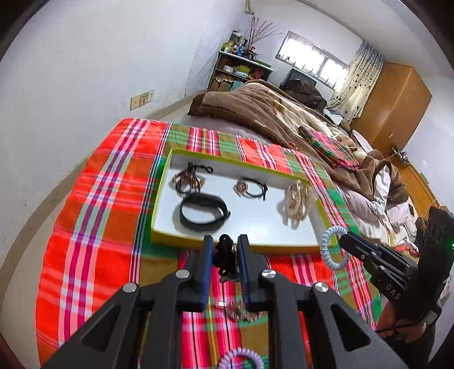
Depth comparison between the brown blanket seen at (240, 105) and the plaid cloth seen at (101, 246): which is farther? the brown blanket
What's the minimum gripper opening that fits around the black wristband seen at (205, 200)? 6.7cm
